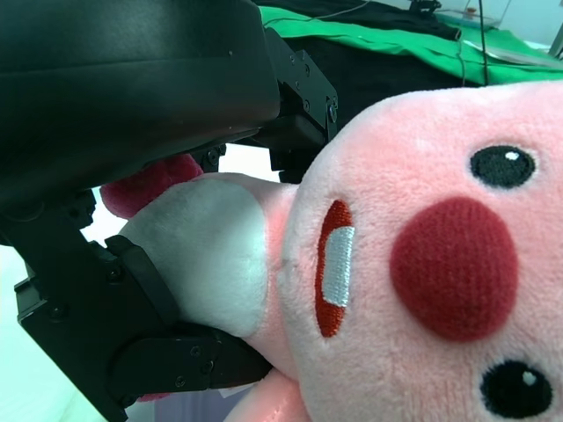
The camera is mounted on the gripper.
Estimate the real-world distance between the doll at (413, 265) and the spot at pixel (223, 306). 4.8 cm or so.
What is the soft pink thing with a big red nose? A plush toy
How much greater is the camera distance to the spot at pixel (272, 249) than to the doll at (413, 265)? by 2.5 cm
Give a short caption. Robot gripper around a plush toy
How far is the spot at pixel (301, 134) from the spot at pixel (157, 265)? They're about 6.4 cm apart.
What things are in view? A pink plush toy, black gripper parts, green and black fabric, and some thin cables are in view.
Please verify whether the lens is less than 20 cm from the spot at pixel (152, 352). yes
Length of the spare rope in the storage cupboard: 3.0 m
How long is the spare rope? 3.0 m
